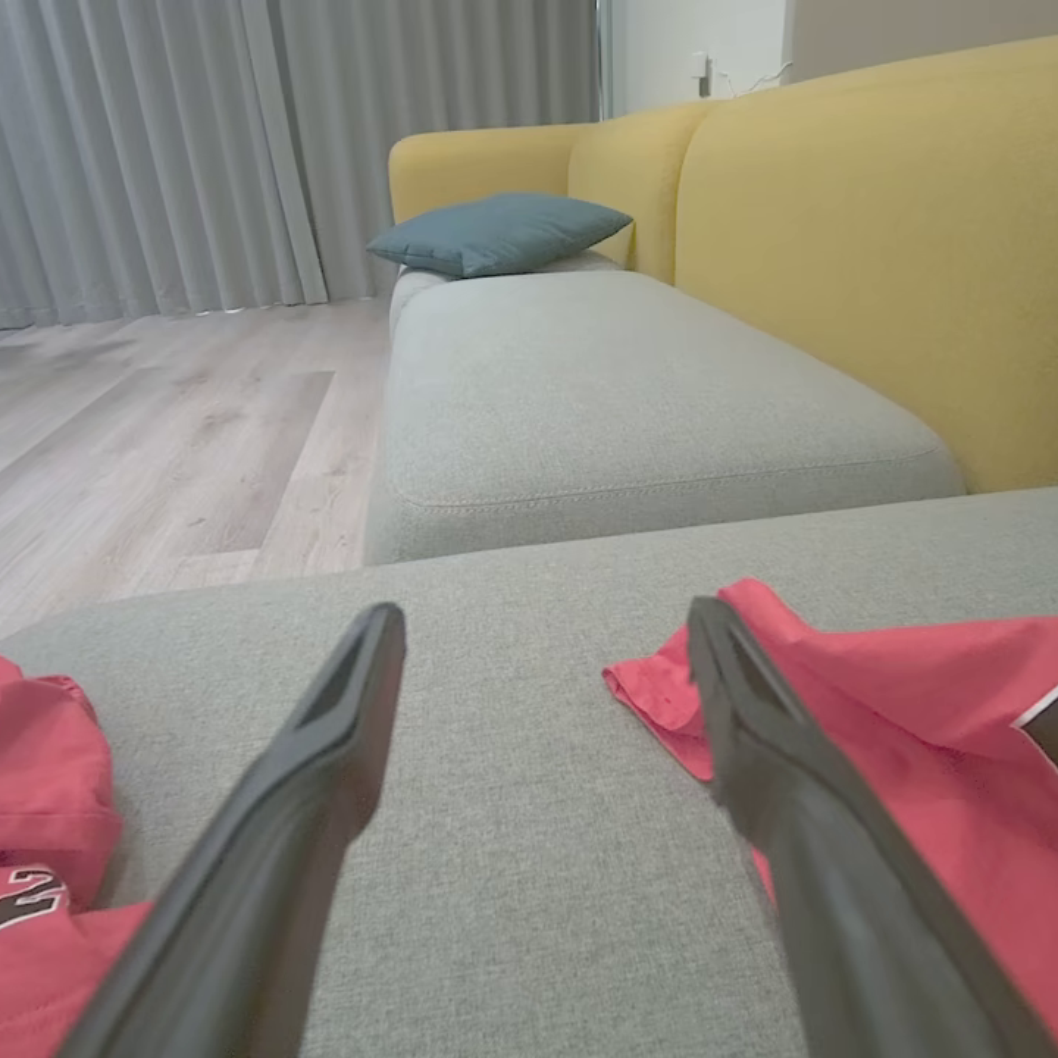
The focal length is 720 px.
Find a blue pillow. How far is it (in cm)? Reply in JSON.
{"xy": [498, 234], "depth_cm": 161.0}
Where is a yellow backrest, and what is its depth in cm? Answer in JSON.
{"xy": [1042, 234], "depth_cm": 60.3}
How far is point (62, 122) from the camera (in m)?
3.050
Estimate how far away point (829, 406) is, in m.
0.706
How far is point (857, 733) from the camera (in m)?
0.251
